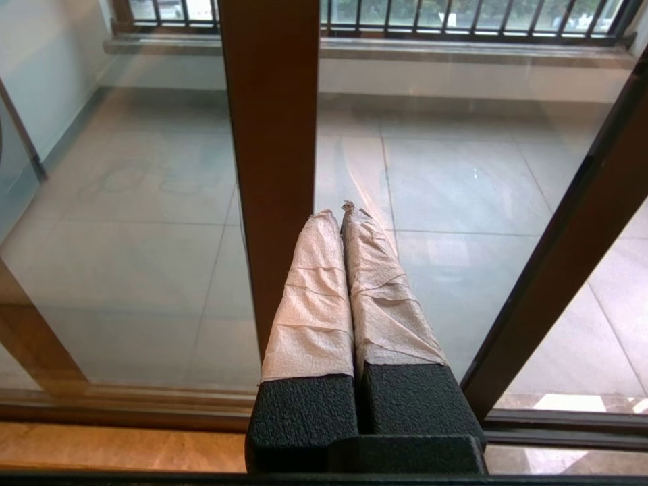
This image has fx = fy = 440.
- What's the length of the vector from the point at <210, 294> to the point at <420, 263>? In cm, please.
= 32.9
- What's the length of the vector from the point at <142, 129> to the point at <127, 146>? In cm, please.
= 3.5
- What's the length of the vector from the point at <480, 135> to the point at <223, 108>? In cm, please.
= 30.0
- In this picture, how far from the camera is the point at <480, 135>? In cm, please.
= 52.9
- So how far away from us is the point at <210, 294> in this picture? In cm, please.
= 65.4
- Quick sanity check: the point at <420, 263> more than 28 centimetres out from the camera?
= Yep
